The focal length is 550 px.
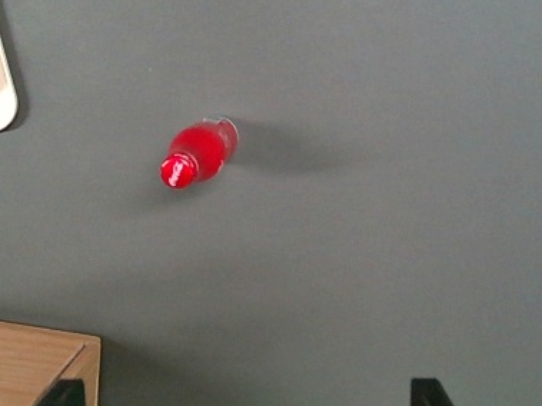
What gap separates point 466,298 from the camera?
0.65 metres

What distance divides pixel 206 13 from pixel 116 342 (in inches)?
15.84

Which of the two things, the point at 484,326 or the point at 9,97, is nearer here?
the point at 9,97

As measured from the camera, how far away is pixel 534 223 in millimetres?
619

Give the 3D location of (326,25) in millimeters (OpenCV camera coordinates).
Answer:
(59, -188, 580)

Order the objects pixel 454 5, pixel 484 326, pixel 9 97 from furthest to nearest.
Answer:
pixel 484 326
pixel 9 97
pixel 454 5

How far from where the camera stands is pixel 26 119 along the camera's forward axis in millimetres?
615

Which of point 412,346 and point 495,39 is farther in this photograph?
point 412,346

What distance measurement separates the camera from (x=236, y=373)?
68.0 centimetres

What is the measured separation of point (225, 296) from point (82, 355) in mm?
174

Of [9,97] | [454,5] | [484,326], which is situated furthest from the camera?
[484,326]

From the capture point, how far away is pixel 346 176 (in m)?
0.62

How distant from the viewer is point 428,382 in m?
0.13

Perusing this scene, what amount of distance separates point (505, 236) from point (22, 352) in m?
0.56

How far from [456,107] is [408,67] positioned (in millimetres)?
69

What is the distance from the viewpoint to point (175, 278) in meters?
0.65

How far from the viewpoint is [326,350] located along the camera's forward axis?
2.191 feet

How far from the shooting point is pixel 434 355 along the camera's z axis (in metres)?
0.66

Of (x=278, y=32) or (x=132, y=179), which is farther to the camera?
(x=132, y=179)

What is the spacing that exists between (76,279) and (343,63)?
39.9cm

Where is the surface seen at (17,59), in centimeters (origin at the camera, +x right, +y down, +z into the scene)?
(-27.6, -15.7, 60.0)

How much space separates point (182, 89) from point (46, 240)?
24.2 cm

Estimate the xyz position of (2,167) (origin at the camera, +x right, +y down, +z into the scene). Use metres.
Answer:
(-0.307, -0.040, 0.630)
